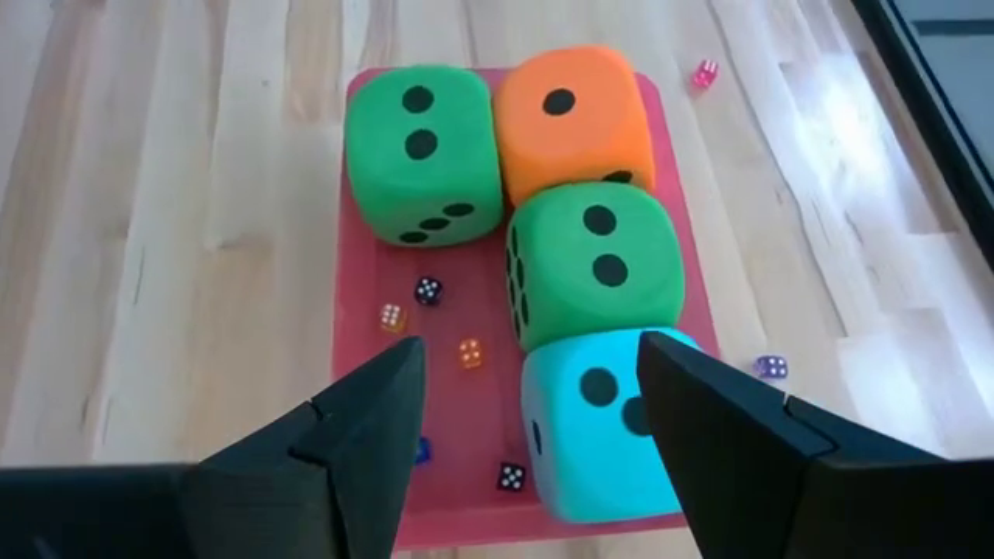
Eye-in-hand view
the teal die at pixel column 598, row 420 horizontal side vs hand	right
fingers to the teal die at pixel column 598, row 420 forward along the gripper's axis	8.4 centimeters
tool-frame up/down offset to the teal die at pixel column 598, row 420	7.6 centimeters down
